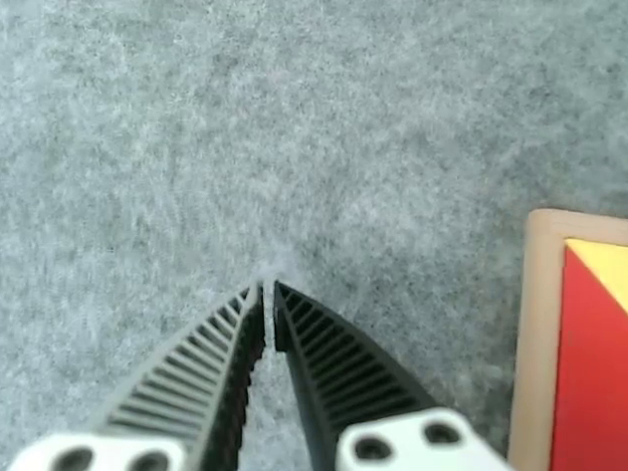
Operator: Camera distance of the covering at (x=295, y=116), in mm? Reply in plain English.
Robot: Maybe 186mm.
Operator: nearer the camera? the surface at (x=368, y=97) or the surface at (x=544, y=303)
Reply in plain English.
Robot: The surface at (x=544, y=303), I think.
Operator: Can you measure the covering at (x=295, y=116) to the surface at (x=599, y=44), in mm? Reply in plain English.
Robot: roughly 127mm
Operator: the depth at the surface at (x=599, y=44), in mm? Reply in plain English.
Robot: Around 183mm.
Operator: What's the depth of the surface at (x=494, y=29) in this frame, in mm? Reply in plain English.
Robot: About 188mm.
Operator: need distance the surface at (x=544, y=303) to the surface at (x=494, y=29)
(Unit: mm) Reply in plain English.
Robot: Looks like 114mm.
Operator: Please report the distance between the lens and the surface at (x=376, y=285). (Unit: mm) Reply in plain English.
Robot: About 169mm from the camera.
